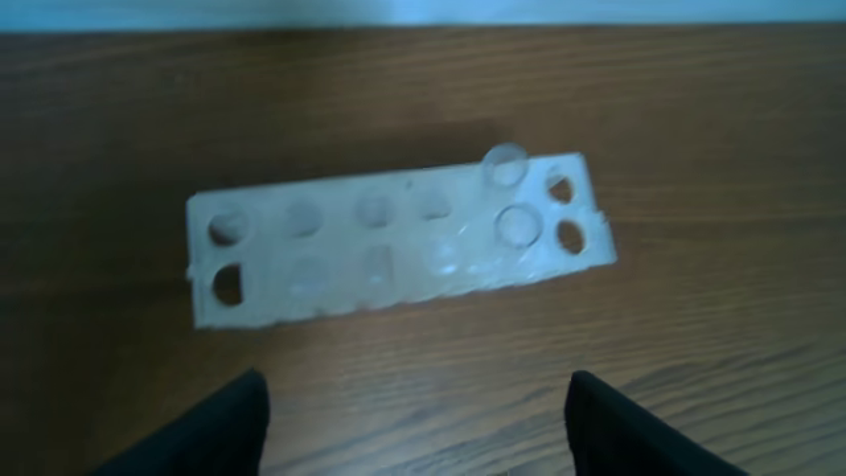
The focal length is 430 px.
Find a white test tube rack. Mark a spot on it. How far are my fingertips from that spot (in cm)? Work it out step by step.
Where the fingertips would meet: pixel (415, 397), depth ~ 9.7 cm
White test tube rack: pixel (395, 251), depth ~ 18.8 cm
Ahead = object depth - fingertip depth = 18.8 - 9.7 = 9.1 cm
Right of the fingertips ~ -0.9 cm
Down from the fingertips ~ -3.0 cm
Total distance = sqrt(ahead**2 + right**2 + down**2) = sqrt(9.1**2 + (-0.9)**2 + (-3.0)**2) = 9.6 cm
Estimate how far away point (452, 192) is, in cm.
19.5
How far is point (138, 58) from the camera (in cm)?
27.9
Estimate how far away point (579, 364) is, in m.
0.279
